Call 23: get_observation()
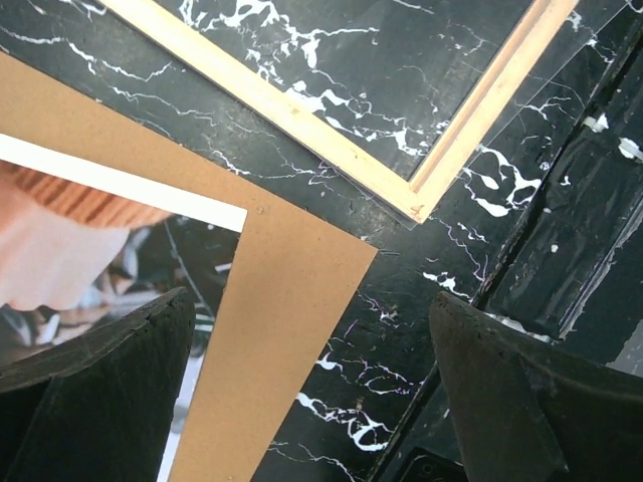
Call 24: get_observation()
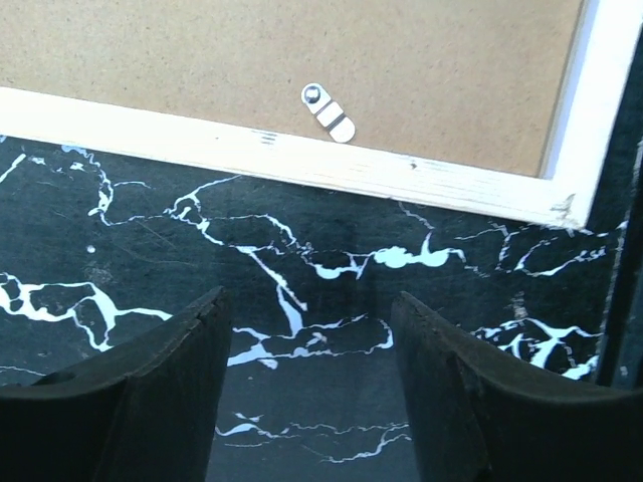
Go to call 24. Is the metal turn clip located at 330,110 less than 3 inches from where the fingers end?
Yes.
